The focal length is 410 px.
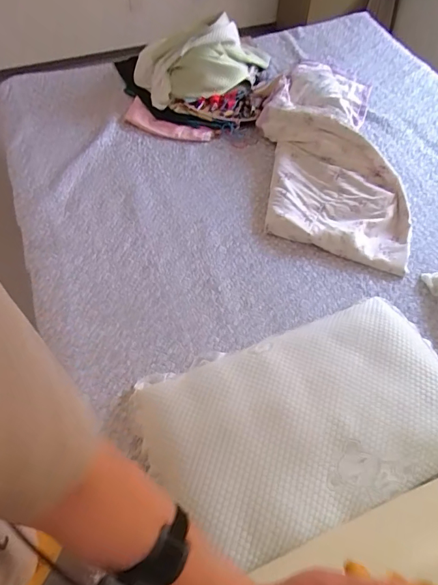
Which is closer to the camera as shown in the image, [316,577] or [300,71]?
[316,577]

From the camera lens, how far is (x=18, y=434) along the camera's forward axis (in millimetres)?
288

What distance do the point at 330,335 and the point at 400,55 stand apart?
1.479 meters

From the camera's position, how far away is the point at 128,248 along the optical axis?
3.965ft

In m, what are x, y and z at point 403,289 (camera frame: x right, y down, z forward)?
(0.514, -0.009, 1.132)

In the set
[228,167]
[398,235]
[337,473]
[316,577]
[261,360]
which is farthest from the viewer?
[228,167]

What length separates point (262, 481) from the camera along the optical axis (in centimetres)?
77.7

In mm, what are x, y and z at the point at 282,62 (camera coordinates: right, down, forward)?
(274, -994, 1739)

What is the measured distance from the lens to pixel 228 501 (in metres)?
0.766

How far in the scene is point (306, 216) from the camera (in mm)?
1222

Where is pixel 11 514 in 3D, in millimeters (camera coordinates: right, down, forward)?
(-175, 188, 347)

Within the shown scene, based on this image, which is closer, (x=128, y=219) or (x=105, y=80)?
(x=128, y=219)

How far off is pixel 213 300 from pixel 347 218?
0.471 m

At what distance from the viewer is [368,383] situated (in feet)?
2.896

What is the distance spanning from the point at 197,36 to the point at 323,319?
1150 millimetres

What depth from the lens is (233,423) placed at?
0.834 metres

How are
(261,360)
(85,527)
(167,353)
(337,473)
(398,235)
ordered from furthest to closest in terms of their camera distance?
(398,235)
(167,353)
(261,360)
(337,473)
(85,527)

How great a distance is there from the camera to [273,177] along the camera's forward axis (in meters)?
1.339

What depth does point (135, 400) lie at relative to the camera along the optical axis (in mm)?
936

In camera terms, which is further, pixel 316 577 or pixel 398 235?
pixel 398 235

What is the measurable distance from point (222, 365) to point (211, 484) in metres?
0.260

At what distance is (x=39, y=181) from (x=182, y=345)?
2.527 ft

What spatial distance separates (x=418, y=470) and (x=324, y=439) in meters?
0.187
